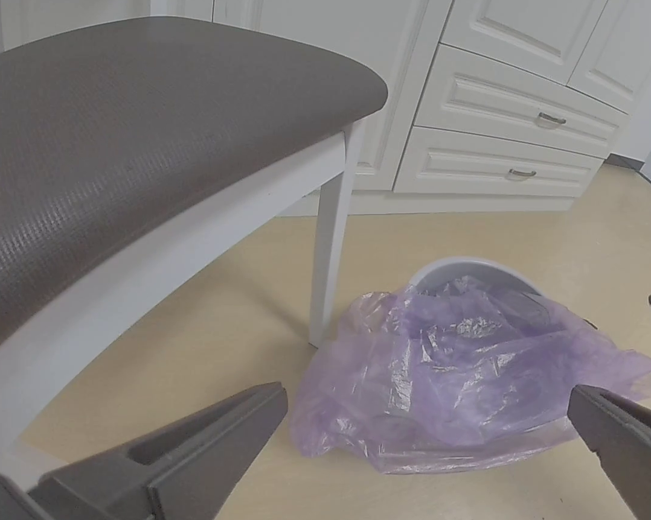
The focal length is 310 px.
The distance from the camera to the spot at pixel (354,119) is 0.211 m.
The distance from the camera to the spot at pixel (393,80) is 0.537 m.
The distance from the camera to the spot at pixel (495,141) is 0.660 m.
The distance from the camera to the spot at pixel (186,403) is 0.462 m.
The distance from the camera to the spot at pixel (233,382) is 0.492 m.
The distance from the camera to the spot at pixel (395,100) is 0.567 m.
